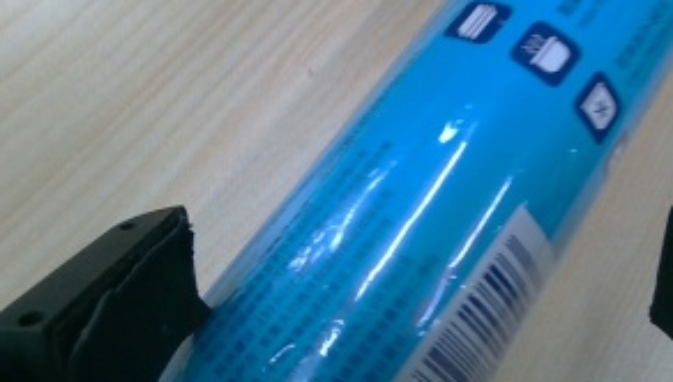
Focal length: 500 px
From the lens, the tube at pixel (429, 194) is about 8.8 centimetres away.
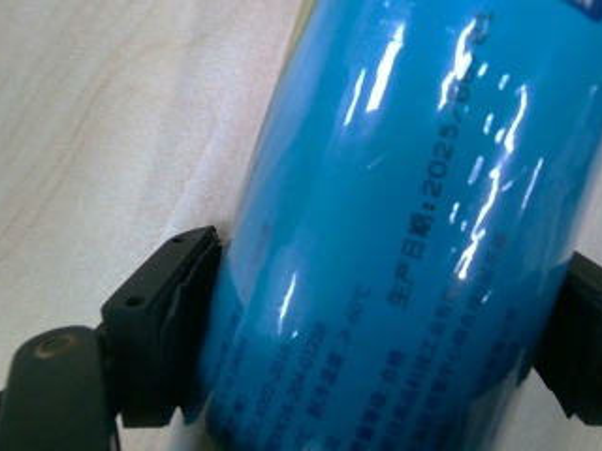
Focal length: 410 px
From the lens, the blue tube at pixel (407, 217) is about 5.6 centimetres away.
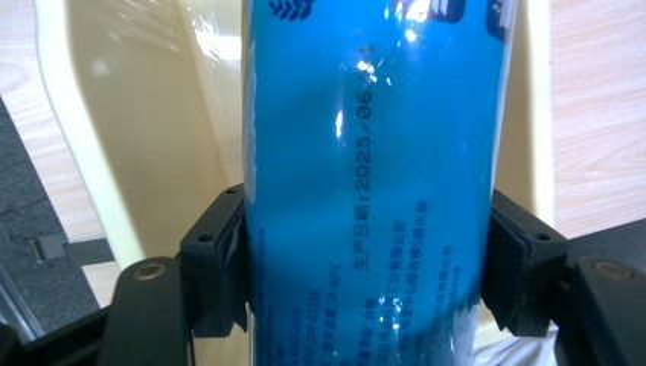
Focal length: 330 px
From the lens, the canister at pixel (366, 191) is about 6.1 centimetres away.
